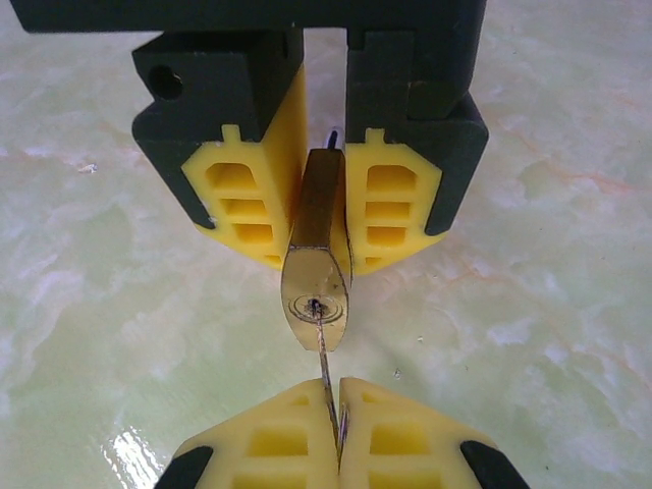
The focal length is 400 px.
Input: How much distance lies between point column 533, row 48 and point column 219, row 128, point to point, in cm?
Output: 18.3 centimetres
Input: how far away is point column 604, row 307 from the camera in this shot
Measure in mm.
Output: 130 millimetres
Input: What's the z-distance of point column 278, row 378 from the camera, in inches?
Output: 5.1 inches
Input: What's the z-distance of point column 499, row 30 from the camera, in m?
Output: 0.199 metres
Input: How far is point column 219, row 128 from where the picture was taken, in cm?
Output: 7.3 centimetres
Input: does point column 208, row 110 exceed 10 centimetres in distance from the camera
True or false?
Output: false
